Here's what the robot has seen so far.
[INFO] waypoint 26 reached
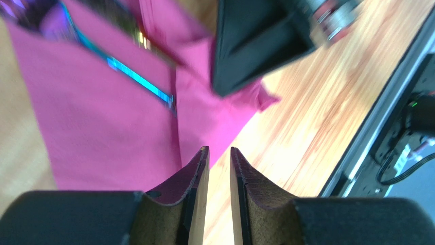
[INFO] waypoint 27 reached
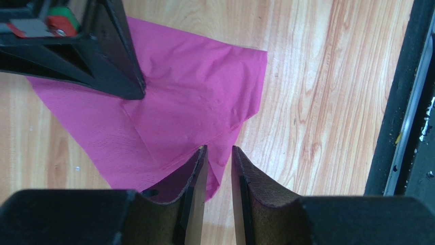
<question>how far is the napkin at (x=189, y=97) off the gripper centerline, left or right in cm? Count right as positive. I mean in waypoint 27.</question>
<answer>-2.4</answer>
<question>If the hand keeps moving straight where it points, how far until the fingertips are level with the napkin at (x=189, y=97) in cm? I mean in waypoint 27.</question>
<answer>4.5</answer>
